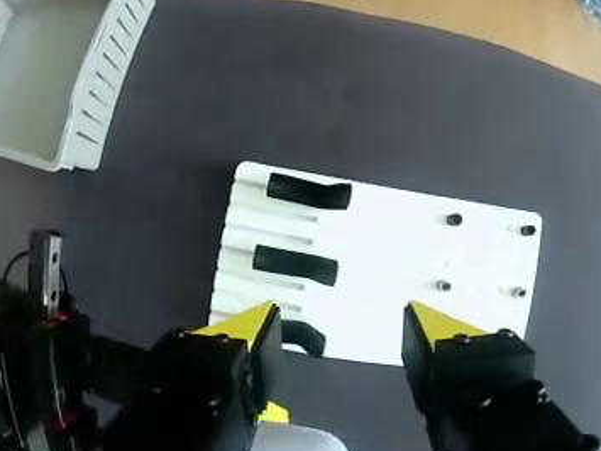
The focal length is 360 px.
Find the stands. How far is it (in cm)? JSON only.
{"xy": [310, 192], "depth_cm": 28.6}
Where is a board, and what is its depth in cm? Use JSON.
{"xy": [400, 267], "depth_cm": 30.0}
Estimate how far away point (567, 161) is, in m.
0.339
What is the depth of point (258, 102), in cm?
32.2
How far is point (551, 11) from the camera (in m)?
1.267
